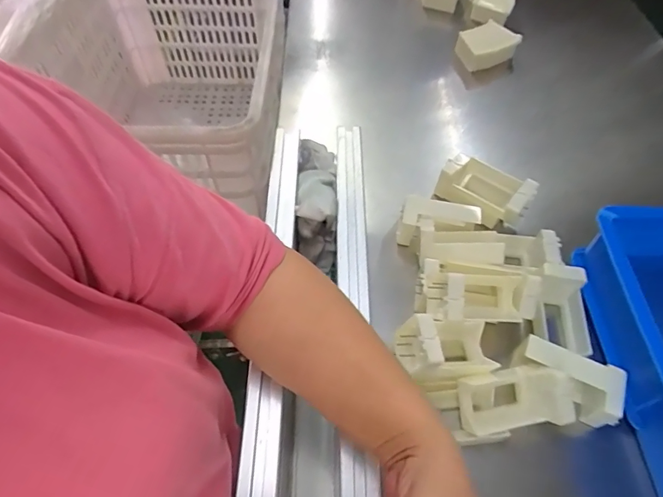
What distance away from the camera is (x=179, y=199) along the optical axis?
24.1 centimetres

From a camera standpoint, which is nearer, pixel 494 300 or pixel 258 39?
pixel 494 300

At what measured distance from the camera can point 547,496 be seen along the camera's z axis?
45.6 cm

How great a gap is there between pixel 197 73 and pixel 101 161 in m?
0.925

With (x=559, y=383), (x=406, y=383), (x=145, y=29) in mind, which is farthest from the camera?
(x=145, y=29)

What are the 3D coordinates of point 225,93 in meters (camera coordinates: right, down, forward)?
(-0.254, -0.371, 1.023)

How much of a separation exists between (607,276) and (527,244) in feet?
0.317

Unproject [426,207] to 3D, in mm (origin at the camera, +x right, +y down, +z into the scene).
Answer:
(127, -55, 568)

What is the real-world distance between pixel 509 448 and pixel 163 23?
100.8 centimetres

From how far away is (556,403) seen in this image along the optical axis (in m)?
0.424

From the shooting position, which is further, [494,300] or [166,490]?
[494,300]

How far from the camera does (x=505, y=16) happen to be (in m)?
0.873

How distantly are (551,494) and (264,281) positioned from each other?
0.405 metres

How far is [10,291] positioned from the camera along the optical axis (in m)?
0.164

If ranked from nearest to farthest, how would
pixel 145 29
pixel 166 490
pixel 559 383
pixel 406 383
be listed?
pixel 166 490 < pixel 406 383 < pixel 559 383 < pixel 145 29

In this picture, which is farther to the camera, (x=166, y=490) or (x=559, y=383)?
(x=559, y=383)

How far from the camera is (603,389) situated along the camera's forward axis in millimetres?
425

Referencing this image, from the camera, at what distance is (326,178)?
46.9 centimetres

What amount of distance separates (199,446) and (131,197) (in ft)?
0.456

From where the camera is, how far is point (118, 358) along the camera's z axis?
193mm

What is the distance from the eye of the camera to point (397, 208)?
588 mm

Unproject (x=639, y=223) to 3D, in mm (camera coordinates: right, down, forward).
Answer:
(362, -30, 499)

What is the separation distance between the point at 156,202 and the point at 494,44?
790 millimetres
